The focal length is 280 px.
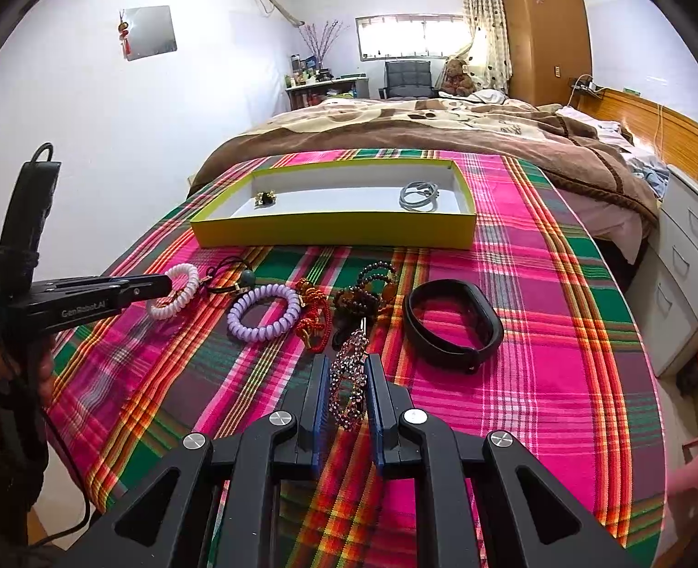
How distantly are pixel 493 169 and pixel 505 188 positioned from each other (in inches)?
2.96

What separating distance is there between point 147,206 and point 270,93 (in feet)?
5.325

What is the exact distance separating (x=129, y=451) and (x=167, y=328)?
108 millimetres

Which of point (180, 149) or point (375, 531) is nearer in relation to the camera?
point (375, 531)

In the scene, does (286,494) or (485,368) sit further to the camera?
(485,368)

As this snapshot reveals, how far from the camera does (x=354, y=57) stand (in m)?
2.282

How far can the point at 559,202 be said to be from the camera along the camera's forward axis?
27.9 centimetres

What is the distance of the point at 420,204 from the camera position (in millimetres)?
279

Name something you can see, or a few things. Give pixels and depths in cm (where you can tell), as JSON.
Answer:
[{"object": "window", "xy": [410, 37]}, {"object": "dark grey padded chair", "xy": [408, 79], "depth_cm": 220.9}, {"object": "beaded bracelet", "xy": [349, 384]}]

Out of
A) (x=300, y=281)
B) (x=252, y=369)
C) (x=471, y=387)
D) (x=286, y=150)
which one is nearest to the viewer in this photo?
(x=471, y=387)

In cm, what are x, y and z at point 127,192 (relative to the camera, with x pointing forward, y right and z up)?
(109.8, -117.5, 50.2)

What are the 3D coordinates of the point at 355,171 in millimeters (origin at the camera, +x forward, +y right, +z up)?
(344, 9, 145)

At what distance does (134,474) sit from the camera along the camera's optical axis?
0.101 metres

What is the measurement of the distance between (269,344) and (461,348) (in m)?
0.116

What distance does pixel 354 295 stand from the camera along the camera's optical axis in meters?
0.167

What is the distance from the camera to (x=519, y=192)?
0.303m

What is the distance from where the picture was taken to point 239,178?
18.64 inches

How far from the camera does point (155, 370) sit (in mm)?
162
